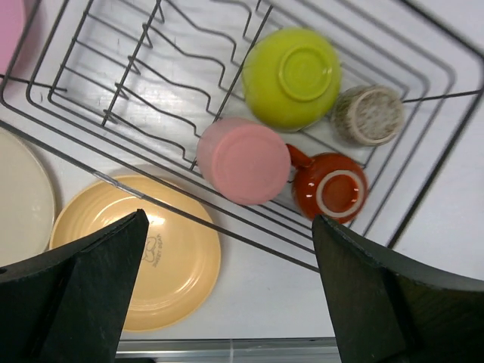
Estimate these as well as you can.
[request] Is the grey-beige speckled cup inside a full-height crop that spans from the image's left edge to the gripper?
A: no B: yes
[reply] A
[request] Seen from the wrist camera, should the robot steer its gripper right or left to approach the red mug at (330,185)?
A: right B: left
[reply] A
